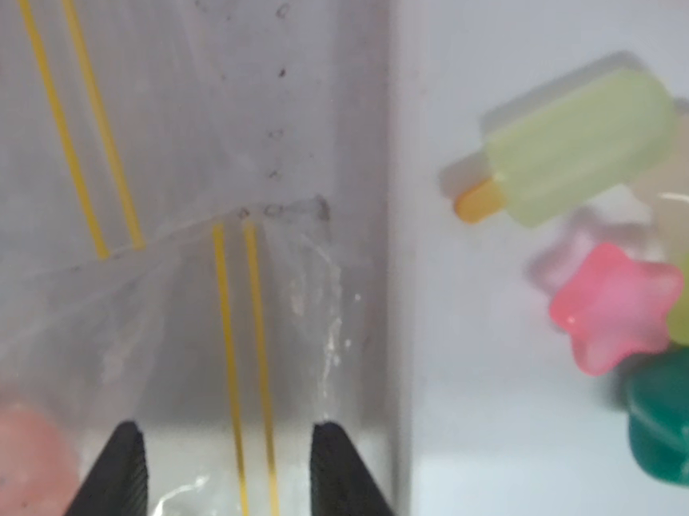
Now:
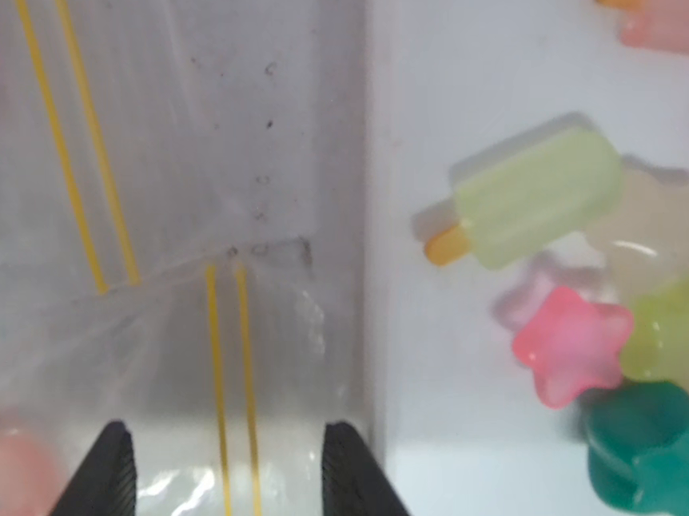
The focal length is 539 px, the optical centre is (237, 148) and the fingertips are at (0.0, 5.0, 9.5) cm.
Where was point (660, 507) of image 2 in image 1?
out of view
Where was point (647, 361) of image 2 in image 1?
out of view
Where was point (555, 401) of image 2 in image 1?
[595, 367]
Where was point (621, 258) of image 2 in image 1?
[670, 212]
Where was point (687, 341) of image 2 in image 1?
out of view
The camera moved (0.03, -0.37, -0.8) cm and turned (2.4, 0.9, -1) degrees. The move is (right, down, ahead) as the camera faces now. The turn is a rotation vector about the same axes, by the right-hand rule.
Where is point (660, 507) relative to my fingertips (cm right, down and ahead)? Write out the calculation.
Same point in image 1: out of view, so can't triangulate
Depth by eye: about 9.4 cm
Right of the camera: about 7.4 cm
Down from the camera: about 5.9 cm
From the fingertips = (right, down, depth) - fingertips = (7.4, 5.9, 9.4) - (0.0, 5.0, 9.5) = (7.4, 0.9, -0.1) cm
If I closed now, would that point be between the fingertips? no
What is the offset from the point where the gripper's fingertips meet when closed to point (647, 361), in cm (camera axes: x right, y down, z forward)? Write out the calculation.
Same point in image 1: out of view, so can't triangulate
Depth by eye: about 9.7 cm
Right of the camera: about 7.4 cm
Down from the camera: about 3.6 cm
From the fingertips = (right, down, depth) - fingertips = (7.4, 3.6, 9.7) - (0.0, 5.0, 9.5) = (7.4, -1.4, 0.2) cm
If I closed now, would that point be between the fingertips? no
